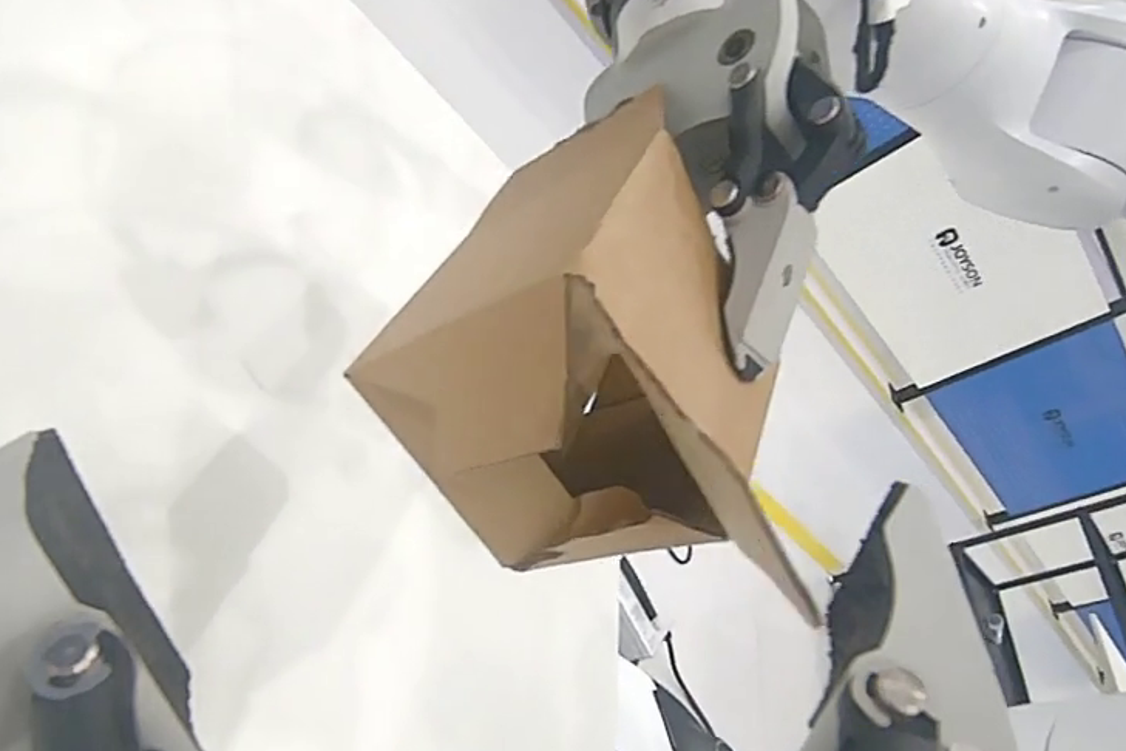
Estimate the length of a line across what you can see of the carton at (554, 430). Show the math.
Real span ~ 8.7 cm
Opposite edges: (434, 483), (733, 354)
Span in the image = sqrt((733 - 434)**2 + (483 - 354)**2) = 326 px
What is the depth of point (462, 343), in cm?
17.2
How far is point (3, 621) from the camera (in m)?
0.079
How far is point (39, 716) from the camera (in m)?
0.071
